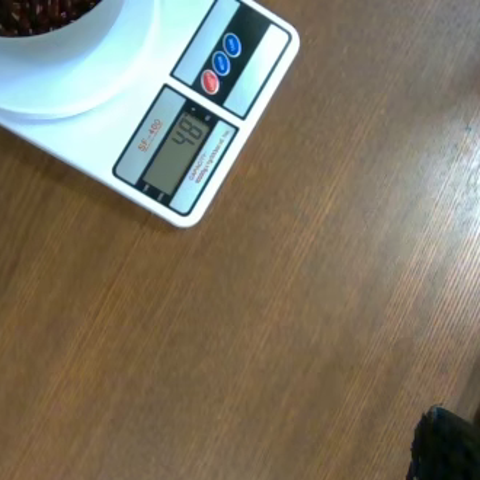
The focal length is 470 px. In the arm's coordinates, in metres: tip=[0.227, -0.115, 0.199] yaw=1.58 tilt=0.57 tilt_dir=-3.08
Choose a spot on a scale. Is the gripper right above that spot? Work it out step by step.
Scale: pixel (137, 96)
Going straight down, the gripper lands at: (210, 352)
Gap right in the image ≈ -0.047 m
Gap up in the image ≈ 0.160 m
Image right, in the arm's axes = (cos(yaw), sin(yaw)) = (cos(1.58), sin(1.58)) = (-0.009, 1.000)
Image up, in the arm's axes = (-sin(yaw), cos(yaw)) = (-1.000, -0.009)
Move = gap right * image right + gap up * image up = -0.047 * (-0.009, 1.000) + 0.160 * (-1.000, -0.009) = (-0.160, -0.048) m
New position = tip + move = (0.227, -0.115) + (-0.160, -0.048) = (0.067, -0.163) m
Distance to move = sqrt((-0.160)^2 + (-0.048)^2) = 0.167 m
Lined up (within 0.02 m)? 0.167 >= 0.02, so no
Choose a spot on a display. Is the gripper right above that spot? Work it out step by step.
Display: pixel (182, 144)
Going straight down, the gripper lands at: (210, 352)
Gap right in the image ≈ -0.018 m
Gap up in the image ≈ 0.131 m
Image right, in the arm's axes = (cos(yaw), sin(yaw)) = (cos(1.58), sin(1.58)) = (-0.009, 1.000)
Image up, in the arm's axes = (-sin(yaw), cos(yaw)) = (-1.000, -0.009)
Move = gap right * image right + gap up * image up = -0.018 * (-0.009, 1.000) + 0.131 * (-1.000, -0.009) = (-0.131, -0.019) m
New position = tip + move = (0.227, -0.115) + (-0.131, -0.019) = (0.096, -0.134) m
Distance to move = sqrt((-0.131)^2 + (-0.019)^2) = 0.132 m
Lined up (within 0.02 m)? 0.132 >= 0.02, so no
